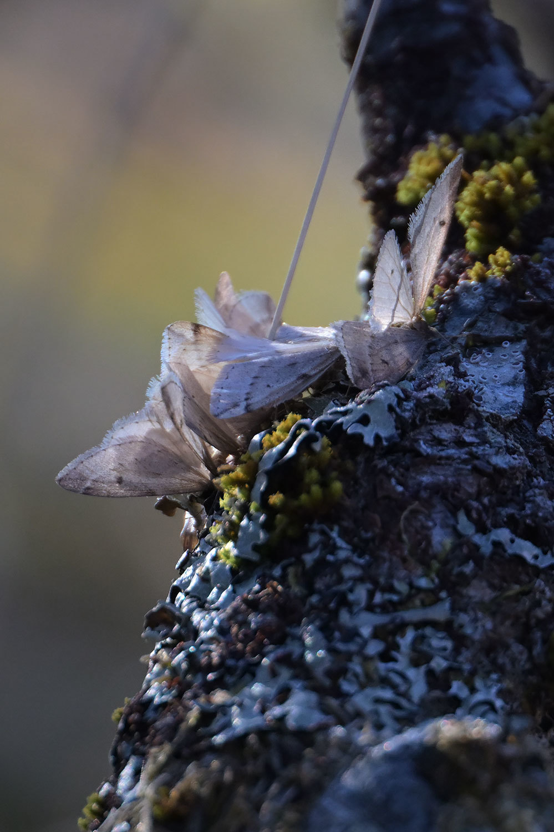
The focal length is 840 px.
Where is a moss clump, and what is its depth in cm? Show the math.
Pixel: (283, 503)
Endpoints: (211, 538), (334, 453)
Span in the image = √((334 − 211)² + (538 − 453)²) = 150 px
Real span ≈ 1.3 cm
Distance from the camera = focal length × real span ÷ span in the image = 840 × 1.3 ÷ 150 = 7.3 cm
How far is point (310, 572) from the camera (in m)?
0.070
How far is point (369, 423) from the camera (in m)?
0.074
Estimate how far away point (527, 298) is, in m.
0.089
